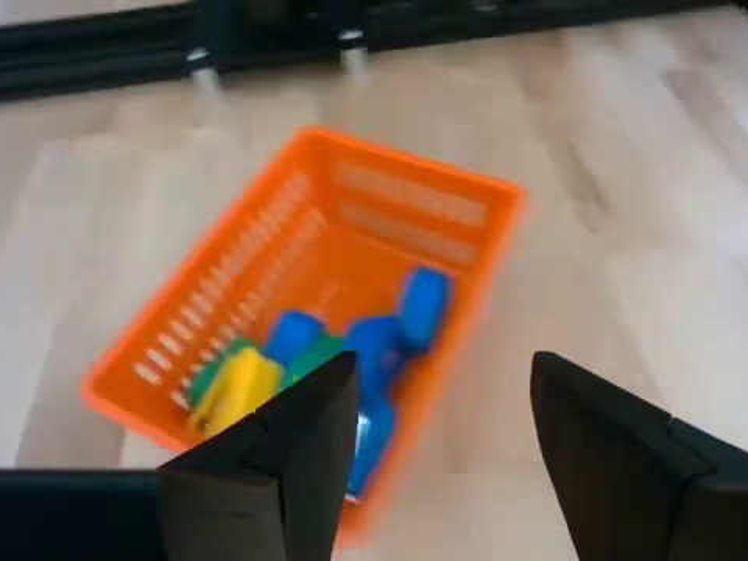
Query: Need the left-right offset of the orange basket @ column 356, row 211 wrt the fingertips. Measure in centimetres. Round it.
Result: It comes to 3 cm left.
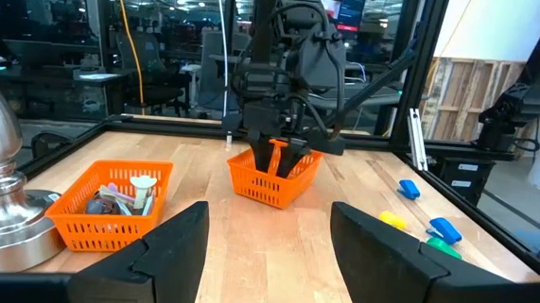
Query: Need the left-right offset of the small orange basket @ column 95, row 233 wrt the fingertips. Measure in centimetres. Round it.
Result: It comes to 17 cm left.
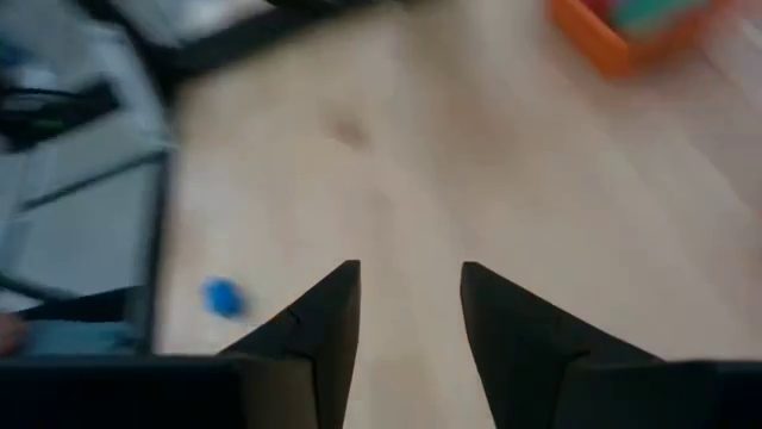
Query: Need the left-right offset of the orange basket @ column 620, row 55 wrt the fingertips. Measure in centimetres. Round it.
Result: It comes to 18 cm right.
